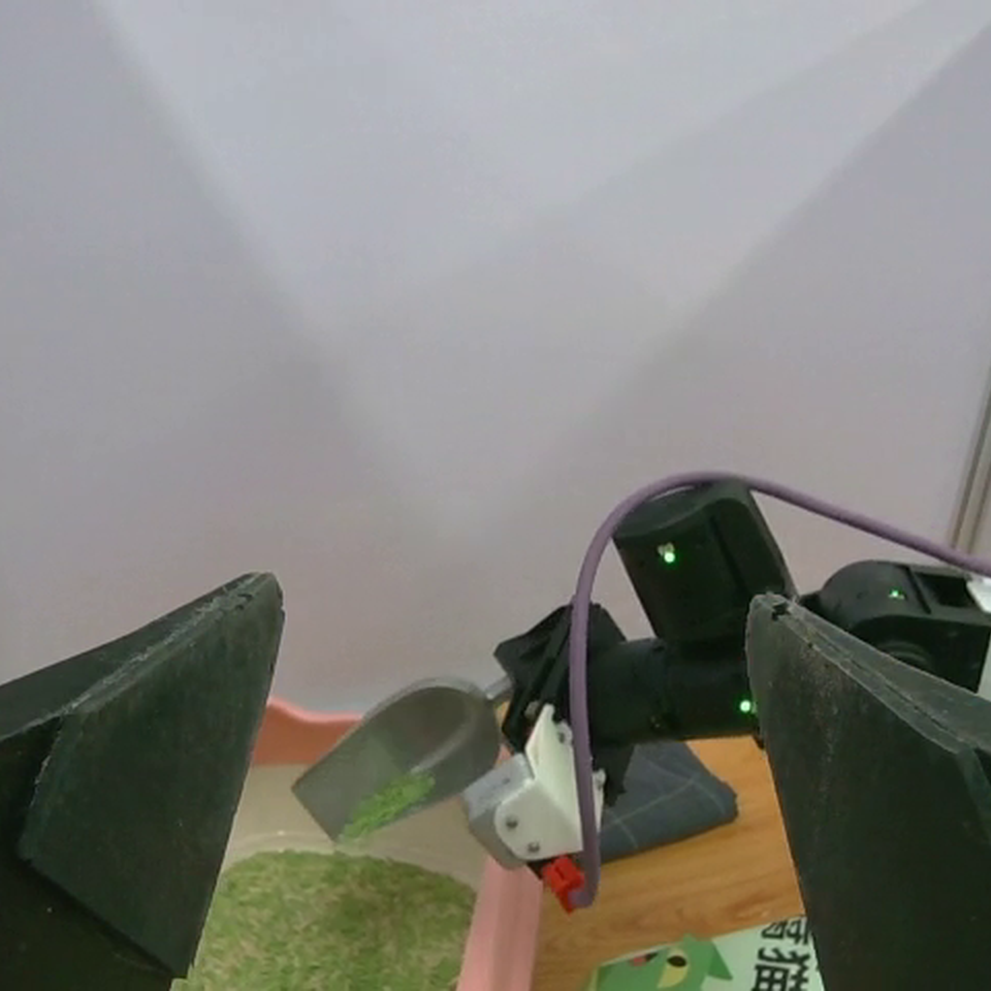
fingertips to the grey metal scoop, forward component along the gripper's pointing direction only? 10.7 centimeters
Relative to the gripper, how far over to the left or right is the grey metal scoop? left by 4.9 centimeters
